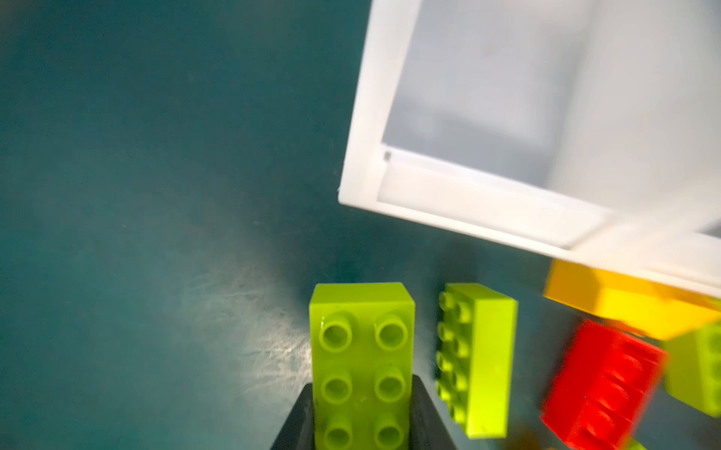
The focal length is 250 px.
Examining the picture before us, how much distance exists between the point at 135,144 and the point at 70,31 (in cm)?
5.0

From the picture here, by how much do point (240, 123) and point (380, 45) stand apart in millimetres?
89

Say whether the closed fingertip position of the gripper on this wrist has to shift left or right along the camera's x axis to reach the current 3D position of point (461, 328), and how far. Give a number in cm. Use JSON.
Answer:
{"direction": "right", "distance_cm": 5.3}

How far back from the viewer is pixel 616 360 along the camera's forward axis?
135 mm

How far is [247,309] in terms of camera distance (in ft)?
0.43

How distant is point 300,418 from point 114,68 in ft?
0.53

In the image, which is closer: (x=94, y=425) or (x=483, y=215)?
(x=483, y=215)

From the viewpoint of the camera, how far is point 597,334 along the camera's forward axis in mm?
140

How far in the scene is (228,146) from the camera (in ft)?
0.40

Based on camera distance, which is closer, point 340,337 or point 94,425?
point 340,337

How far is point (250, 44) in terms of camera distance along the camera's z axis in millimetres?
119

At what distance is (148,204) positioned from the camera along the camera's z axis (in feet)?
0.40

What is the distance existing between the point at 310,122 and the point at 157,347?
0.435ft

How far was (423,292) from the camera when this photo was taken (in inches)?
5.50

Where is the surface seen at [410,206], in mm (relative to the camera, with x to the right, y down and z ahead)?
(23, -15, 103)

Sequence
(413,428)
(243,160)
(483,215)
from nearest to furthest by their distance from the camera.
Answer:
(413,428) → (483,215) → (243,160)

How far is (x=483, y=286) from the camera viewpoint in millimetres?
135

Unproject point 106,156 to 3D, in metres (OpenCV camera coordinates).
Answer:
(-0.117, -0.040, 0.119)

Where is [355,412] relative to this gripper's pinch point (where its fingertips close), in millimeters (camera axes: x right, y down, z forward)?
(1, -2, -15)

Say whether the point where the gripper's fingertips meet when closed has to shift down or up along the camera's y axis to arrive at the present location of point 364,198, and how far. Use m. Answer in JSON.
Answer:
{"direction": "up", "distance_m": 0.068}

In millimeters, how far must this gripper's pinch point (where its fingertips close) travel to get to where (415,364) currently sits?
62

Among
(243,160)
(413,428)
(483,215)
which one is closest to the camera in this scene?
(413,428)

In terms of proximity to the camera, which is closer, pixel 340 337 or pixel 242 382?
pixel 340 337

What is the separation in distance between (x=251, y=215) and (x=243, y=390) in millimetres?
88

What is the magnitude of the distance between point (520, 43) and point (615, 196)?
82mm

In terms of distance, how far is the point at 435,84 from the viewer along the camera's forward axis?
124mm

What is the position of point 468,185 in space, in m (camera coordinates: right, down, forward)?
(0.042, -0.021, 0.092)
